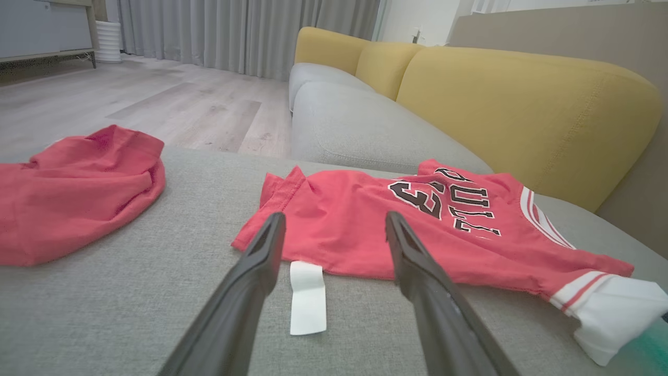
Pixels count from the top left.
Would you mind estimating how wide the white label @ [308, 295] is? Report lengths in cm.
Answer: 2.5 cm.
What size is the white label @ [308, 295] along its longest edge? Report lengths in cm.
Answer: 5.5 cm.
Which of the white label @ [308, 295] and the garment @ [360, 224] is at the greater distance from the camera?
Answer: The garment.
